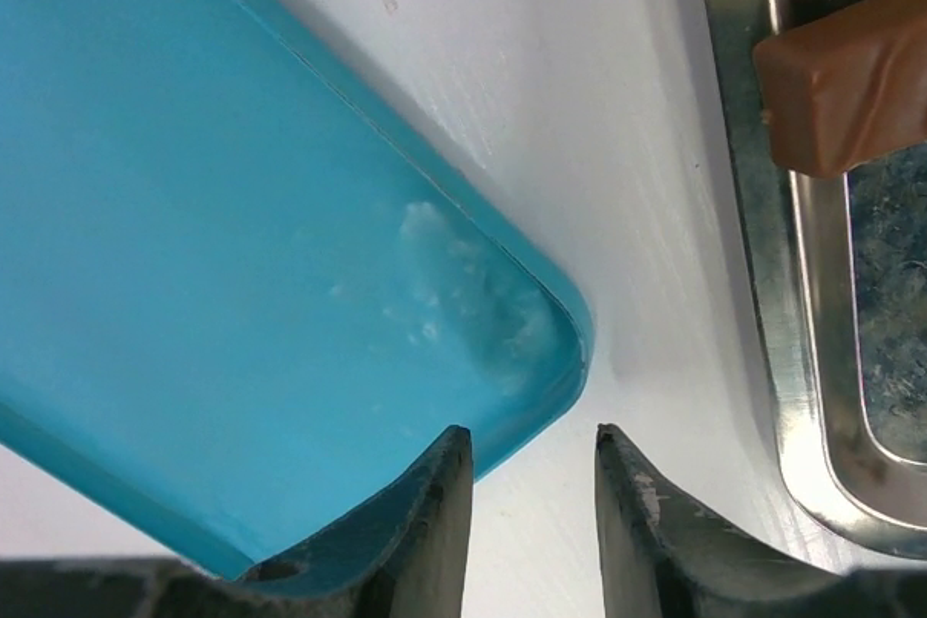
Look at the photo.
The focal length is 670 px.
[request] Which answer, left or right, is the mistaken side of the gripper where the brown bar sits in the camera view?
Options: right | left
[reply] left
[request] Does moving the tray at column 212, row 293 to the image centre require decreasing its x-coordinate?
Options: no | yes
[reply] no
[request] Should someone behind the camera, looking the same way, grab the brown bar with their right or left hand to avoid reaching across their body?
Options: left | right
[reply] right
